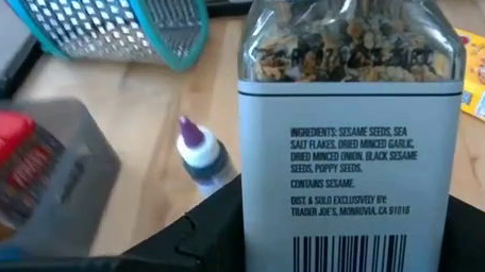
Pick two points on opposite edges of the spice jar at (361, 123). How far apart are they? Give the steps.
Physical size ≈ 3.9 cm
Edge pixels: (241, 125), (457, 122)
Apparent size = sqrt((457 - 241)^2 + (125 - 122)^2) = 216 px
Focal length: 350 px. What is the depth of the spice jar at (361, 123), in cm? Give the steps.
Depth = focal length * physical size / apparent size = 350 * 3.9 / 216 = 6.3 cm
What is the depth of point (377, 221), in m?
0.065
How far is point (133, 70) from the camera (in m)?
0.453
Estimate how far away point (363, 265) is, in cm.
6.7
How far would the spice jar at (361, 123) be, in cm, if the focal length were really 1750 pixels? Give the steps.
Depth = focal length * physical size / apparent size = 1750 * 3.9 / 216 = 31.6 cm
